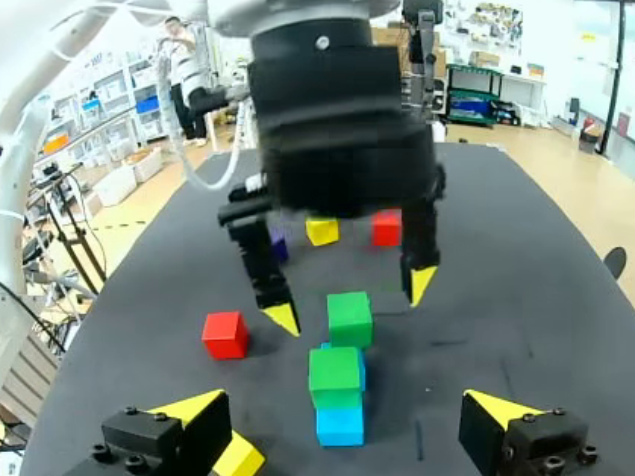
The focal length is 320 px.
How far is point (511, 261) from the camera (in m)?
0.352
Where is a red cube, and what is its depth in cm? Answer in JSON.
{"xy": [223, 332], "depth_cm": 24.6}
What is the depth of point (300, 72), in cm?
11.1
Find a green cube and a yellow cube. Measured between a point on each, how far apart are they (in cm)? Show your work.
Green cube: pixel (349, 310), depth ≈ 22.4 cm
Yellow cube: pixel (241, 460), depth ≈ 16.9 cm
Gap in the image plane ≈ 11.4 cm
Depth gap = 22.4 - 16.9 = 5.5 cm
Distance = √(gap in the image plane² + depth gap²) = √(11.4² + 5.5²) = 12.7 cm
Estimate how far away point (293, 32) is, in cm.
10.6
